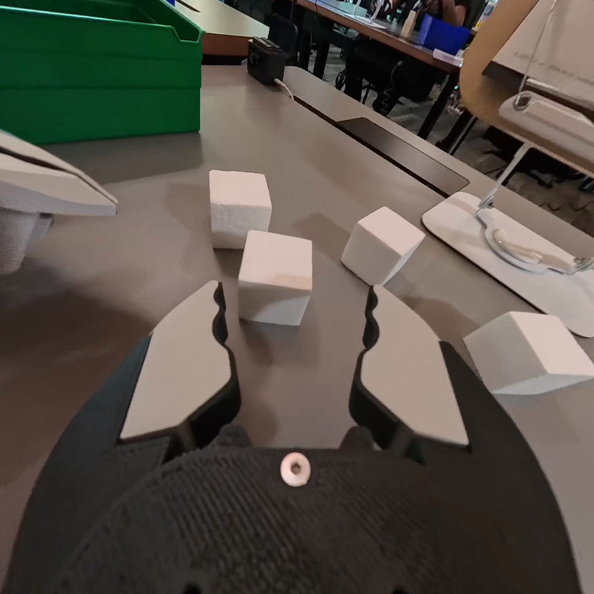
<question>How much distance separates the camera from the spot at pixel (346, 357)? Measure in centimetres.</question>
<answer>Around 19.6 centimetres.</answer>
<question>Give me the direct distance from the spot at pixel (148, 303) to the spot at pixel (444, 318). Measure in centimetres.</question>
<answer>About 26.1 centimetres apart.</answer>
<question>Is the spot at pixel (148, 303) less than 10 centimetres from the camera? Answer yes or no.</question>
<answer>No</answer>
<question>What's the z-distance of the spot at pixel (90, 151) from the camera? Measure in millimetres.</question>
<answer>Somewhere near 273 millimetres.</answer>
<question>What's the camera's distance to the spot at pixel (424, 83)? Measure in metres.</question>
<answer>1.416 metres from the camera.</answer>
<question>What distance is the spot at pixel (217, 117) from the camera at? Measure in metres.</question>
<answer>Depth: 0.382 metres.</answer>
